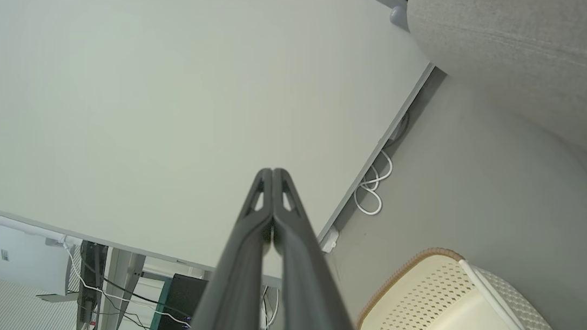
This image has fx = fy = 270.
depth check: point column 294, row 1 vs point column 211, row 255, which is farther Answer: point column 211, row 255
How far into the scene is point column 497, row 3, counting from the camera? Answer: about 230 millimeters
Point column 243, row 141 is it farther from camera than point column 101, row 288? Reply YES or NO. Answer: NO
Need to know if point column 105, row 310 is further from the camera than point column 265, row 42. Reply YES or NO. Answer: YES
need distance point column 497, row 3 to point column 294, row 1 Answer: about 475 millimeters
What distance is there between point column 105, row 310 and point column 101, row 288? Answer: about 154 millimeters
